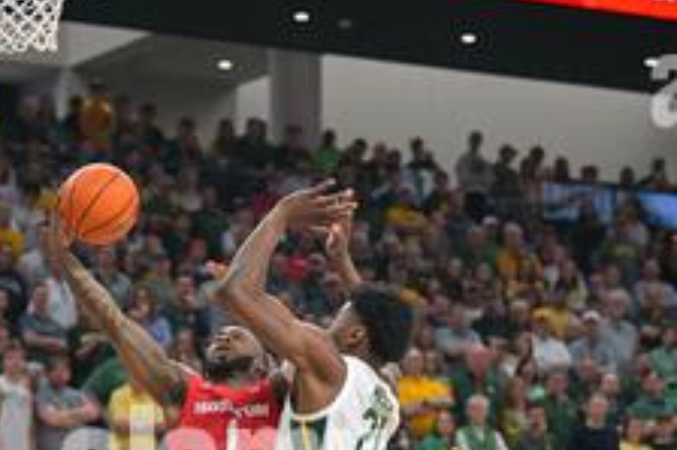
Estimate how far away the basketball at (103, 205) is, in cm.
807.8
